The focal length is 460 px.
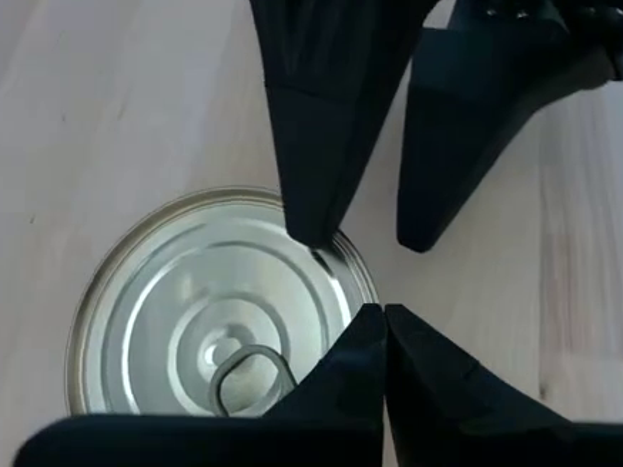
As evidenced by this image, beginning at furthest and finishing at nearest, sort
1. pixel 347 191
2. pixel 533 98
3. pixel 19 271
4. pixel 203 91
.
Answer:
pixel 203 91
pixel 19 271
pixel 533 98
pixel 347 191

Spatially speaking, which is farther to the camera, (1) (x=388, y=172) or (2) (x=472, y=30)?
(1) (x=388, y=172)

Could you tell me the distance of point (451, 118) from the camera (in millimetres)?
144

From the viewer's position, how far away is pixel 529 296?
0.547 ft

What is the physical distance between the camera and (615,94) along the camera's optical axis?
0.644ft

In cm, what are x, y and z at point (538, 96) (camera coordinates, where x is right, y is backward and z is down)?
(6.7, -13.4, -4.0)

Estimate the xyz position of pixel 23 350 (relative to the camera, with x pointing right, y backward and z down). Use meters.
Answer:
(-0.102, -0.165, 0.042)

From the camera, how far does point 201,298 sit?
0.147 meters

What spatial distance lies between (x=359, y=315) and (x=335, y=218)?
0.023 meters

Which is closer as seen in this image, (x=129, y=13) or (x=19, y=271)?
(x=19, y=271)

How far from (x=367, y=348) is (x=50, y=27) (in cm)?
22.0

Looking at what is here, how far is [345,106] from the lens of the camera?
94 mm

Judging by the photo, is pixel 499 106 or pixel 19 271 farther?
pixel 19 271

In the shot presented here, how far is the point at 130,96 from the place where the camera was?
0.662 feet

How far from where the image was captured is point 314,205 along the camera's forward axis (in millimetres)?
105

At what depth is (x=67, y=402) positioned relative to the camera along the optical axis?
15.5 cm

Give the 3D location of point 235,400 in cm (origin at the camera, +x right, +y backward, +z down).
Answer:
(-2.4, -14.5, 5.3)

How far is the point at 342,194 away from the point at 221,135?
10.7cm

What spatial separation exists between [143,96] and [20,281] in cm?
8.9

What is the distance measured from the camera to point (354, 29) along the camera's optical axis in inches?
3.51

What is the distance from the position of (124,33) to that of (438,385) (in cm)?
21.3

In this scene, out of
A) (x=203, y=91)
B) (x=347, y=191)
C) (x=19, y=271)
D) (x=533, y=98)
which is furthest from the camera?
(x=203, y=91)

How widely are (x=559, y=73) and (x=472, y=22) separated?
3.2 cm
